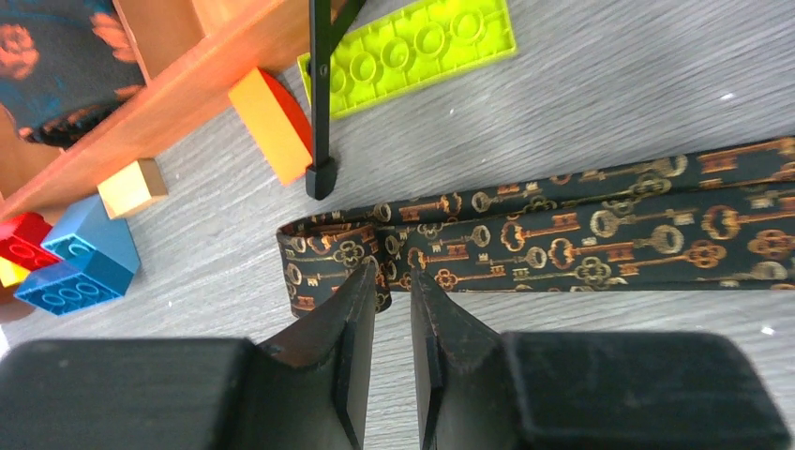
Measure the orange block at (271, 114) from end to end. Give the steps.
Actual size: about 5.3 cm
Edge pixels: (246, 75), (306, 168)
Apparent size = sqrt((306 - 246)^2 + (168 - 75)^2) = 111 px
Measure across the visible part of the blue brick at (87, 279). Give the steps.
Actual size: about 7.0 cm
Edge pixels: (21, 299), (124, 268)
Apparent size = sqrt((124 - 21)^2 + (299 - 268)^2) = 108 px
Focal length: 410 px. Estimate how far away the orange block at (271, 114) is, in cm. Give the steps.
Distance from the camera = focal length * actual size / apparent size = 410 * 5.3 / 111 = 19.6 cm
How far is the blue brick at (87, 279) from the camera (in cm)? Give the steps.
Distance from the camera = focal length * actual size / apparent size = 410 * 7.0 / 108 = 26.6 cm
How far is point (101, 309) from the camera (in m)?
0.327
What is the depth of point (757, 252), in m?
0.139
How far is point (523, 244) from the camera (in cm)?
16.8
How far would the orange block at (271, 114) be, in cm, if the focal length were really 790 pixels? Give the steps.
Distance from the camera = focal length * actual size / apparent size = 790 * 5.3 / 111 = 37.7 cm
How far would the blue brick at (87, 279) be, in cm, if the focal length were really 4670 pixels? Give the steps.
Distance from the camera = focal length * actual size / apparent size = 4670 * 7.0 / 108 = 302.7 cm
